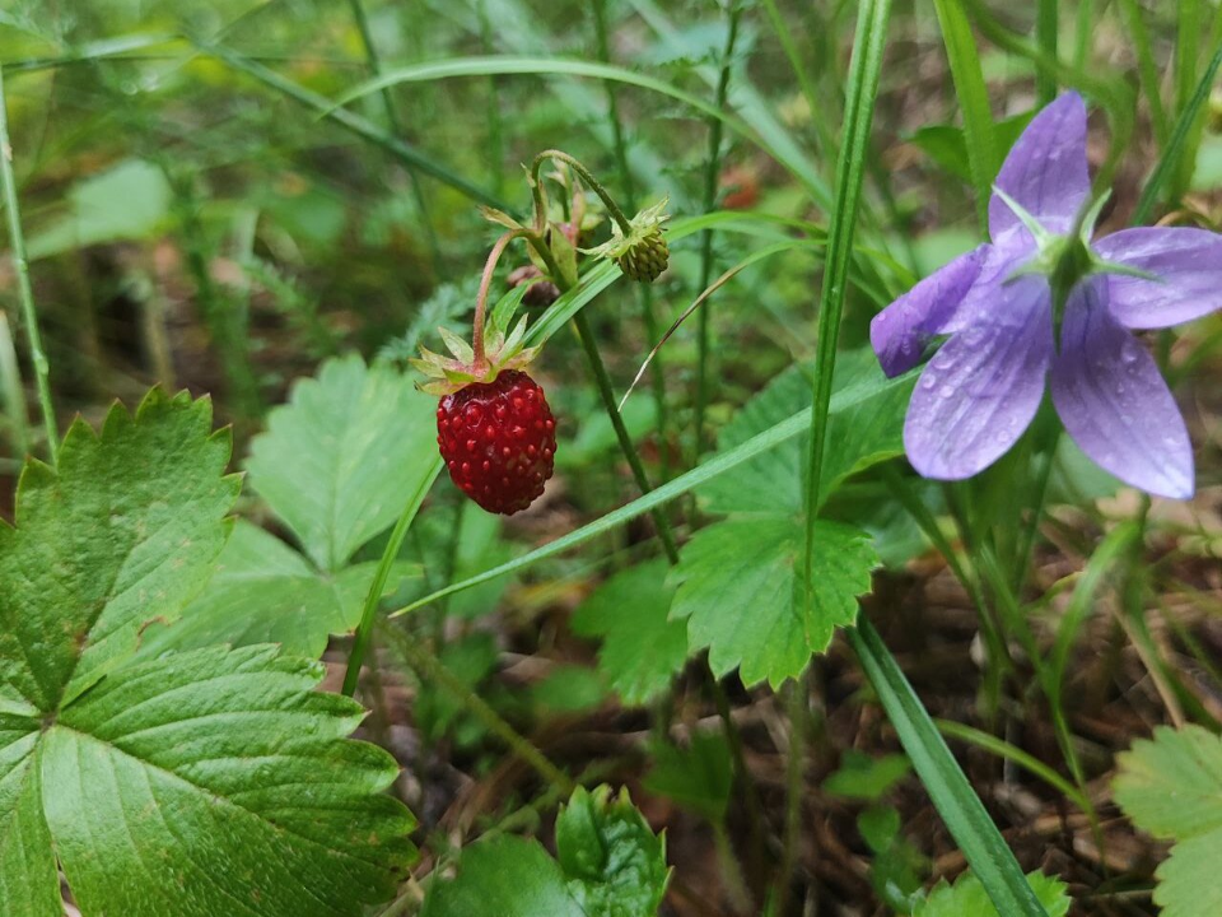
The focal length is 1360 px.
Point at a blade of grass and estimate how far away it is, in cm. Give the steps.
Pixel: (661, 493)
Edge pixels: (397, 611), (917, 375)
Size in the image = √((917 − 397)² + (611 − 375)²) = 571 px
True size ≈ 5.2 cm
Depth = focal length × true size / size in the image = 1360 × 5.2 / 571 = 12.4 cm
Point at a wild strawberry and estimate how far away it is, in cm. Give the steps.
Pixel: (491, 415)
Edge pixels: (494, 250), (514, 512)
Size in the image = √((514 − 494)² + (512 − 250)²) = 263 px
True size ≈ 2.4 cm
Depth = focal length × true size / size in the image = 1360 × 2.4 / 263 = 12.4 cm
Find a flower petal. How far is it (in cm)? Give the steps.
Pixel: (1118, 399)
Edge pixels: (1069, 297), (1169, 496)
Size in the image = √((1169 − 1069)² + (496 − 297)²) = 223 px
True size ≈ 1.9 cm
Depth = focal length × true size / size in the image = 1360 × 1.9 / 223 = 11.6 cm
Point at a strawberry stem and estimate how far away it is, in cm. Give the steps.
Pixel: (484, 296)
Edge pixels: (472, 367), (511, 229)
Size in the image = √((511 − 472)² + (367 − 229)²) = 143 px
True size ≈ 1.3 cm
Depth = focal length × true size / size in the image = 1360 × 1.3 / 143 = 12.4 cm
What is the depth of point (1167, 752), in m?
0.14
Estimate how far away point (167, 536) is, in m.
0.13
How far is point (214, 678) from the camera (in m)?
0.13
